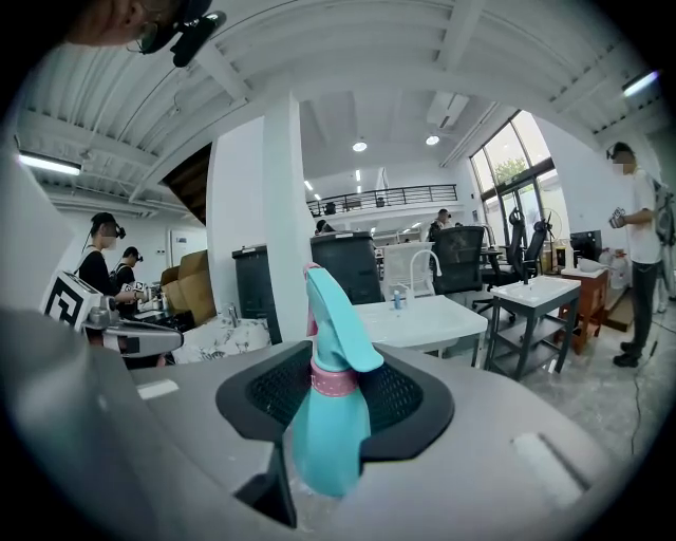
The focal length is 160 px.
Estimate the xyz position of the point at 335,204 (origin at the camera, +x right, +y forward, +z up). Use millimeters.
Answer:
(-139, 6402, 2552)

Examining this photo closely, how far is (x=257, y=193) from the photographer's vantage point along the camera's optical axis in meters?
1.846

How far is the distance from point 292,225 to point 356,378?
0.922m

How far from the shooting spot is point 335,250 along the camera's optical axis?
1203 mm

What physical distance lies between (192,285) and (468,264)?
2632mm

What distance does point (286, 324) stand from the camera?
3.142 feet

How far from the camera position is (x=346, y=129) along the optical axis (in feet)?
14.282

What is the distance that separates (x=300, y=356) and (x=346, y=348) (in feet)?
0.109

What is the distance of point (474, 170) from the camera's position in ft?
14.654

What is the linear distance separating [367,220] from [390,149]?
3056 millimetres

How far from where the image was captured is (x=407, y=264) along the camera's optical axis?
1.353m

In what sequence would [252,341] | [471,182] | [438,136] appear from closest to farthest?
1. [252,341]
2. [438,136]
3. [471,182]

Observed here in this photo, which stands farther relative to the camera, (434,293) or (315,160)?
(315,160)

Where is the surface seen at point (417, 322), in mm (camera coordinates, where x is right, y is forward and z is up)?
(388, 710, -281)

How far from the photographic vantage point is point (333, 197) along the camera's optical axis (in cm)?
650.4

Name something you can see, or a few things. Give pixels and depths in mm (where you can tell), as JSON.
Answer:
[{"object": "spray bottle", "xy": [331, 417]}, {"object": "pink collar", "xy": [333, 383], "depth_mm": 89}]

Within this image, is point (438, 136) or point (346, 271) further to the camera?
point (438, 136)

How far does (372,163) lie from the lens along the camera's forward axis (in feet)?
18.541
